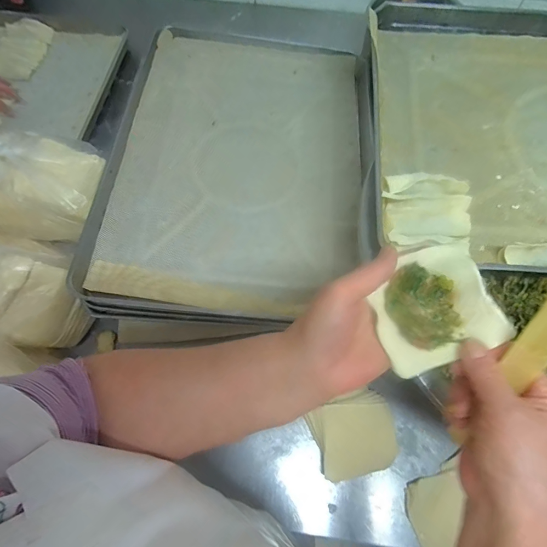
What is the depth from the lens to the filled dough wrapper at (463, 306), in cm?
27.9
